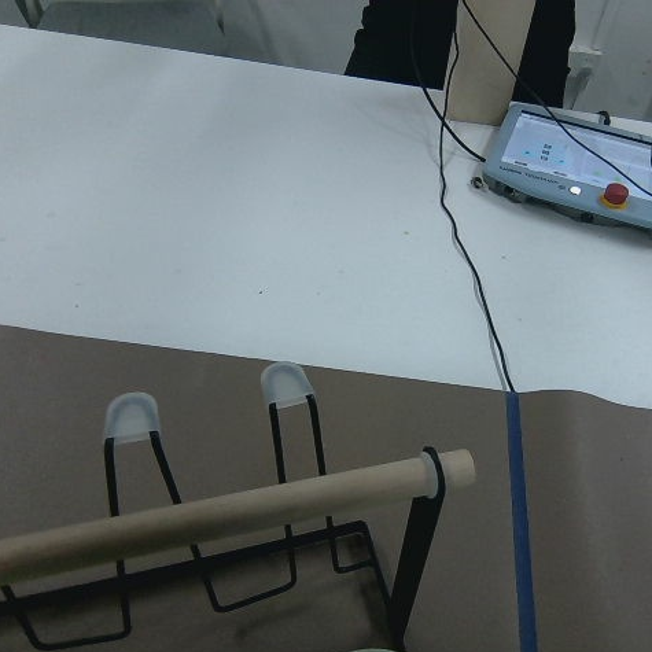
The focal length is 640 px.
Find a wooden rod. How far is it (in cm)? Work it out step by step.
Pixel: (111, 538)
Edge pixels: (197, 501), (205, 540)
Size in pixels = √((205 - 197)² + (540 - 501)²) = 40 px
Real size ≈ 1.3 cm
Distance from the camera = focal length · real size / size in pixels = 640 · 1.3 / 40 = 20.8 cm
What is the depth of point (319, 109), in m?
0.966
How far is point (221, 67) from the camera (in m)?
1.015
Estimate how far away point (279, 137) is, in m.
0.898
